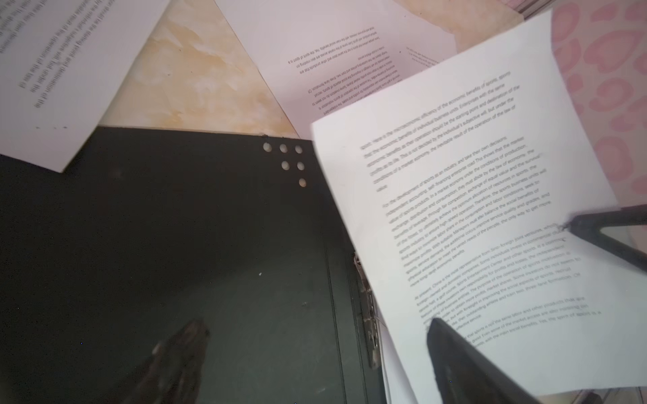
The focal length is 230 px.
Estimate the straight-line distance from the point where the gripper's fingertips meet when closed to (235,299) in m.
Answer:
0.094

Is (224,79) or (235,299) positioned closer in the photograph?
(235,299)

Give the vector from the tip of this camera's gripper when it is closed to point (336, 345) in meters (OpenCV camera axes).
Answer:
(0.020, 0.065, 0.101)

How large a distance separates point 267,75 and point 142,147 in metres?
0.120

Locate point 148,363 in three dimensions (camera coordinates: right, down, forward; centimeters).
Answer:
(-5.1, 4.7, 7.0)

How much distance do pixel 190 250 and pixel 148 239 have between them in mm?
26

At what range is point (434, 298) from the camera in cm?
19.6

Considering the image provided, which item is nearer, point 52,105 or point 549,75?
point 52,105

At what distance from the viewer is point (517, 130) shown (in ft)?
0.615

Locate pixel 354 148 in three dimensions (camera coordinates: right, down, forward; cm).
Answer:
(2.8, -3.6, 16.2)

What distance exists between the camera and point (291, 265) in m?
0.189

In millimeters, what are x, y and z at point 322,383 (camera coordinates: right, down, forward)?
(6, 139, 185)

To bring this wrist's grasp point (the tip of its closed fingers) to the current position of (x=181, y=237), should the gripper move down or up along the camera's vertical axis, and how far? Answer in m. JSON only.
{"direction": "up", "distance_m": 0.028}

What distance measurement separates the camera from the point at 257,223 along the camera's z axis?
0.599ft

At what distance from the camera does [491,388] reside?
0.060 metres

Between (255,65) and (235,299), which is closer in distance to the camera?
(235,299)

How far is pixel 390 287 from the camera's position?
185 millimetres

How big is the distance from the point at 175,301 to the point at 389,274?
156mm

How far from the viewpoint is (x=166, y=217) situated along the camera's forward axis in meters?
0.156

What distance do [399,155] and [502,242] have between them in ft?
0.404

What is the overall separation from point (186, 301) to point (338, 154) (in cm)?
14.0

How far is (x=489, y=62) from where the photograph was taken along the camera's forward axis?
0.592 feet

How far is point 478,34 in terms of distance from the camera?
1.379 feet

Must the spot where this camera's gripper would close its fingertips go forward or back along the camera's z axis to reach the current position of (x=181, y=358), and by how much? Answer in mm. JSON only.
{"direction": "back", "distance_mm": 17}
